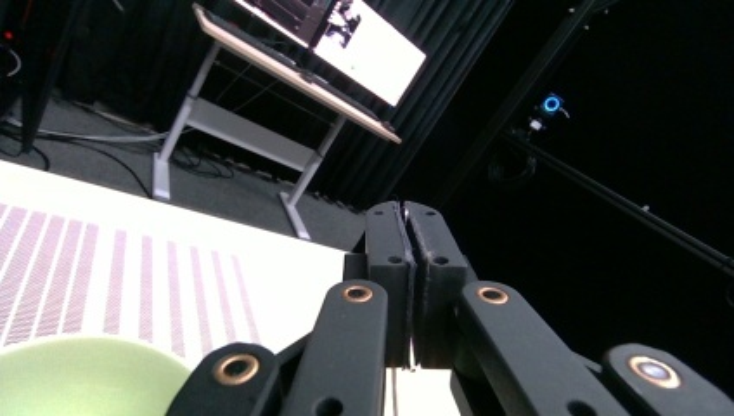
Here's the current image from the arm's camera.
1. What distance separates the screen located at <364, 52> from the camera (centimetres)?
199.2cm
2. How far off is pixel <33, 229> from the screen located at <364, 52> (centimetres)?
190.7cm
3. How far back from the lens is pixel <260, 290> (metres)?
0.399m
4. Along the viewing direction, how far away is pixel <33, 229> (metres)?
0.300m
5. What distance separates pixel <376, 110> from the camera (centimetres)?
238.9cm
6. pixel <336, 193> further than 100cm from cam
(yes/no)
yes
